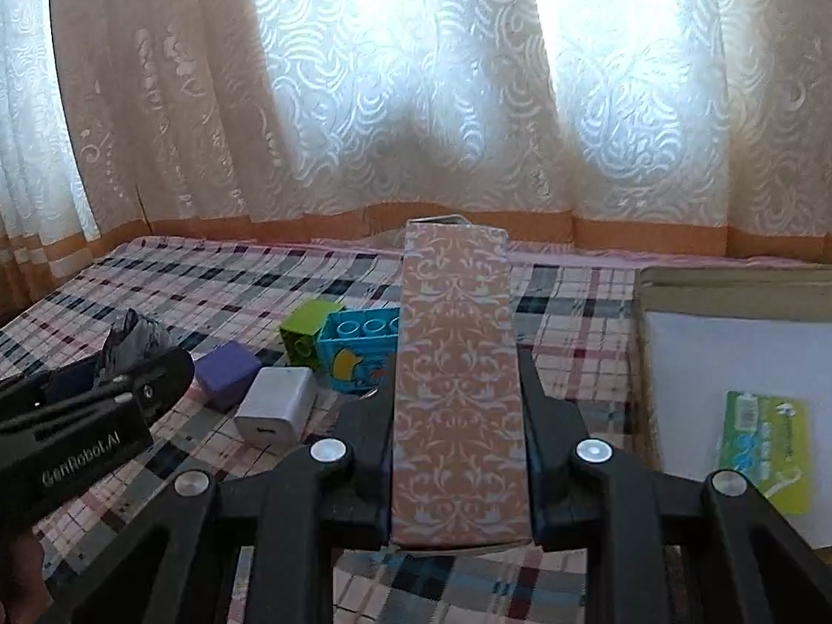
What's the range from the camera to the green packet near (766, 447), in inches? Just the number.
5.7
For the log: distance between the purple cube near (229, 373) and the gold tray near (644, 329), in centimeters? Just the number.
24.3
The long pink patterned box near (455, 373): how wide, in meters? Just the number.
0.025
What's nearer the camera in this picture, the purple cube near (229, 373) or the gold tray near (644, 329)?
gold tray
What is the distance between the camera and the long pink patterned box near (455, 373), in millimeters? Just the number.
89
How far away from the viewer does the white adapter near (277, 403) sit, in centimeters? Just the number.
22.7
